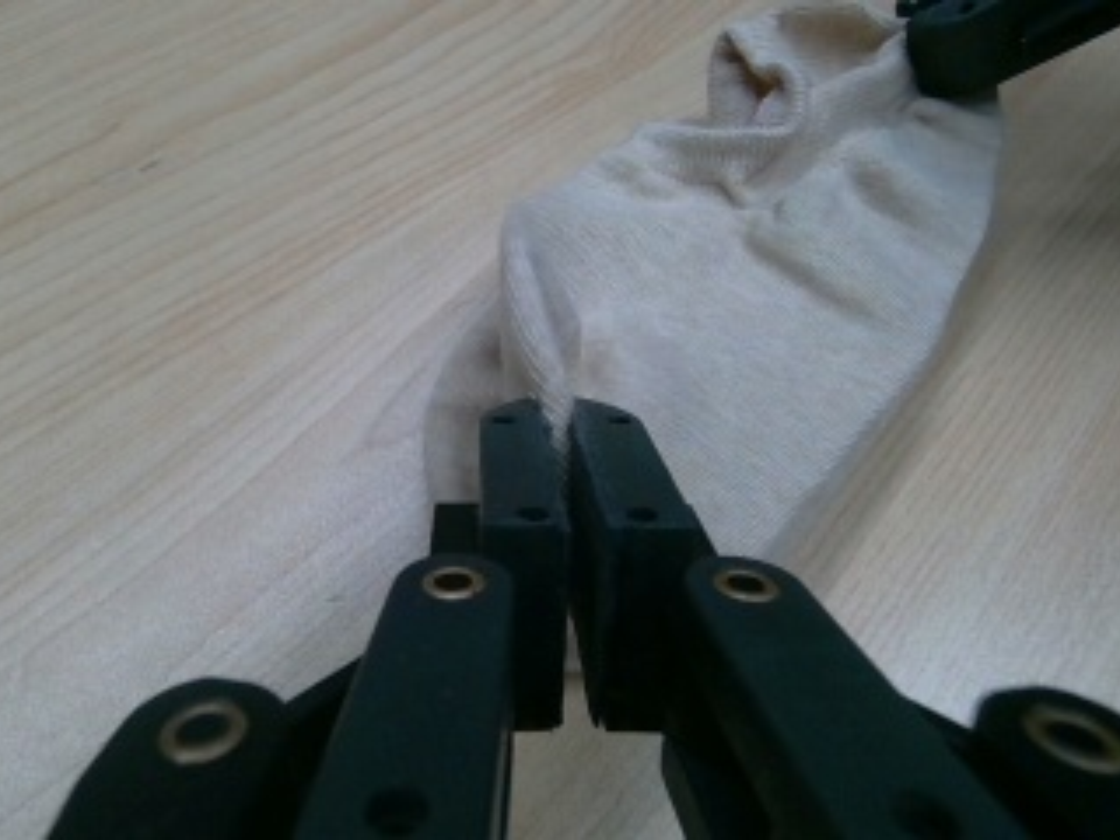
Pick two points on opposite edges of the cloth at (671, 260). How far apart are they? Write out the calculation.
Actual size ≈ 9.2 cm
Opposite edges: (526, 199), (923, 367)
Size in the image = √((923 - 526)² + (367 - 199)²) = 431 px
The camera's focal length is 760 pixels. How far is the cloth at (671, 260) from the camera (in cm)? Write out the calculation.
Distance from the camera = focal length · actual size / size in the image = 760 · 9.2 / 431 = 16.2 cm
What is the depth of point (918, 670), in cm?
13.8
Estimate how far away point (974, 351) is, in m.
0.179
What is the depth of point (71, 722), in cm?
12.8
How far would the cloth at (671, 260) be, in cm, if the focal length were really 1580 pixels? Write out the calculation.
Distance from the camera = focal length · actual size / size in the image = 1580 · 9.2 / 431 = 33.7 cm
